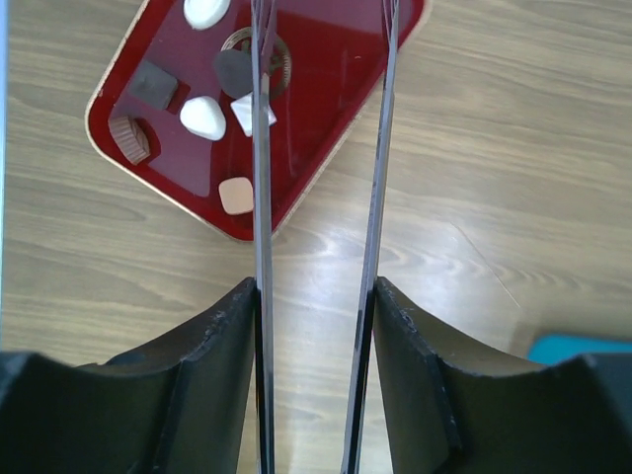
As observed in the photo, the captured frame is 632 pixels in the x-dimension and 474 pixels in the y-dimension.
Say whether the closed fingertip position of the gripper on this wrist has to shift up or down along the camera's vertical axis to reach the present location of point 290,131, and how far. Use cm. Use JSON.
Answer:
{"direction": "up", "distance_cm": 10.4}

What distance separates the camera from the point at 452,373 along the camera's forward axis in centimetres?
6.2

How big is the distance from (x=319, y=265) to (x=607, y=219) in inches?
9.94

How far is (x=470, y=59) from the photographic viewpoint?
30.0 centimetres

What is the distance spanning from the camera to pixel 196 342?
8.6 cm

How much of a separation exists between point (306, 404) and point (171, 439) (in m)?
0.325

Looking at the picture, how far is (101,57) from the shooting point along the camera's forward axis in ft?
0.961

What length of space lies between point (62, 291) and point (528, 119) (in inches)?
16.56

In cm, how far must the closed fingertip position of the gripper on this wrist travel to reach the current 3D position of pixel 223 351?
6.0

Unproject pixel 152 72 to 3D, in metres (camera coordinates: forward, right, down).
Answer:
(0.278, -0.121, -0.122)

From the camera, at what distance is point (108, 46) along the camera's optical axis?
29.1cm

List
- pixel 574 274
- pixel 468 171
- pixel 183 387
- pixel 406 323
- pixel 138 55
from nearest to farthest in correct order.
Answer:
pixel 183 387 → pixel 406 323 → pixel 138 55 → pixel 468 171 → pixel 574 274

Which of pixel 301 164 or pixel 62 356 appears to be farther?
pixel 62 356

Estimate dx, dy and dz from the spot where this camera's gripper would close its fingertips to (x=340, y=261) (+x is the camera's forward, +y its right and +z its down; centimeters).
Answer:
(18.5, 2.0, 0.1)

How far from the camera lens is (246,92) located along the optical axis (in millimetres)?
283

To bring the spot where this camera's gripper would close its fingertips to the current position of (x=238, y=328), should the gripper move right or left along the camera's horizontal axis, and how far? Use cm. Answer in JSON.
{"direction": "left", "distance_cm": 2.1}

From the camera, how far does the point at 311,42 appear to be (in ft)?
0.961

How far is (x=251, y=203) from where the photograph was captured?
30.9cm

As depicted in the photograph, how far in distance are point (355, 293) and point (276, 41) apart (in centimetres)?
21.4

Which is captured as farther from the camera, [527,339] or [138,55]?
[527,339]

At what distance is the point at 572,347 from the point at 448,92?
24.6 cm

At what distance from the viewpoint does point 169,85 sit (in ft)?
0.921

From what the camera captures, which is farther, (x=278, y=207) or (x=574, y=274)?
(x=574, y=274)

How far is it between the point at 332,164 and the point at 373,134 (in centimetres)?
4.1

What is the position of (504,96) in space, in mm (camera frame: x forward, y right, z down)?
(307, 148, -115)

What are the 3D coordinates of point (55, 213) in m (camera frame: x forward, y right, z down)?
(0.319, -0.220, -0.022)

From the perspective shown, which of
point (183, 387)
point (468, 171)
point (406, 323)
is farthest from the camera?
point (468, 171)
